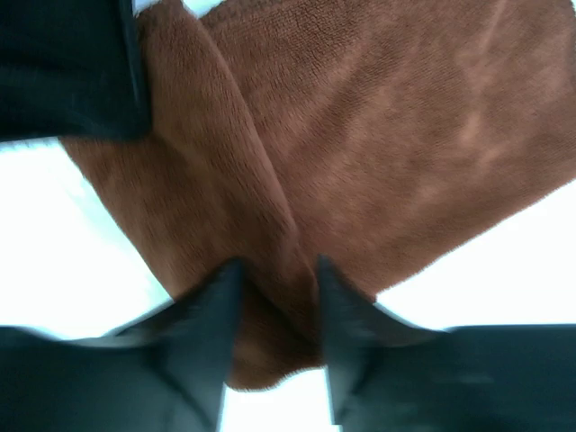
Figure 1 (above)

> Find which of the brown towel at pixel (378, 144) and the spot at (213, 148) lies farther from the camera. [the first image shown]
The brown towel at pixel (378, 144)
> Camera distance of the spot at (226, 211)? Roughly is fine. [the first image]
14cm
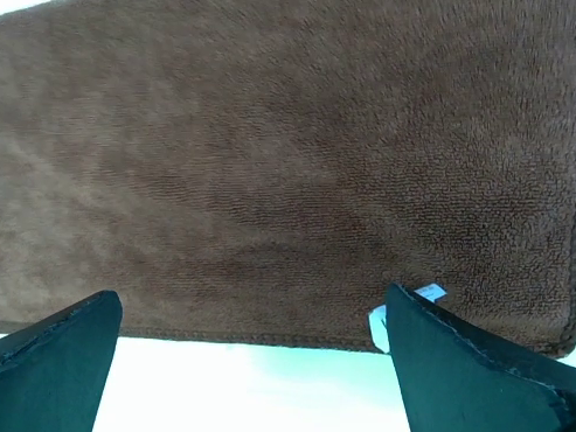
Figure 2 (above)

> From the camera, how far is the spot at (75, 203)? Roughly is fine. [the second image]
21cm
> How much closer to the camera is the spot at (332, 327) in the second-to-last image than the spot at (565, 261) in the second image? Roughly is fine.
7cm
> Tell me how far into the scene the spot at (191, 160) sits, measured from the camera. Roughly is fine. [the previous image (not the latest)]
14cm
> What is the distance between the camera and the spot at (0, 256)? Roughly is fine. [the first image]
15cm
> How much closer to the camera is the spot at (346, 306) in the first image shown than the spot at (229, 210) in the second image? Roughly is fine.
10cm
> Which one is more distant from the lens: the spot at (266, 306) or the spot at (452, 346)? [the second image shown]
The spot at (266, 306)
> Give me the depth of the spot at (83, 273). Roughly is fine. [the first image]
16cm
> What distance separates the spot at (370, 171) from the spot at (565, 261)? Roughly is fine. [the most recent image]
7cm
